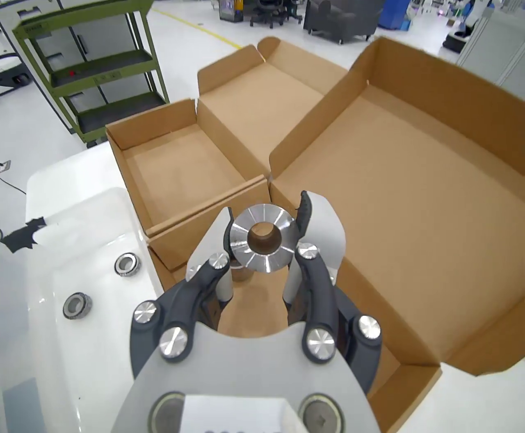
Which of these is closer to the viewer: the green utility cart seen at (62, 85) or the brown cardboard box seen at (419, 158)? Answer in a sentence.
Of the two, the green utility cart seen at (62, 85) and the brown cardboard box seen at (419, 158), the one nearest the camera is the brown cardboard box.
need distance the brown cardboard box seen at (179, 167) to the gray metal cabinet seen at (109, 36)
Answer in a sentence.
The distance from the brown cardboard box seen at (179, 167) to the gray metal cabinet seen at (109, 36) is 59.7 inches.
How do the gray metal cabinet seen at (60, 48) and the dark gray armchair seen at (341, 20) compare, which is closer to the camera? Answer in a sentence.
Of the gray metal cabinet seen at (60, 48) and the dark gray armchair seen at (341, 20), the one in front from the camera's view is the gray metal cabinet.
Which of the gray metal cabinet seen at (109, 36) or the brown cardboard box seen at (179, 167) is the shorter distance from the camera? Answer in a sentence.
From the camera's viewpoint, the closer of the gray metal cabinet seen at (109, 36) and the brown cardboard box seen at (179, 167) is the brown cardboard box.
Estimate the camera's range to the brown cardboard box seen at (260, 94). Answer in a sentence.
The depth of the brown cardboard box seen at (260, 94) is 17.2 inches.
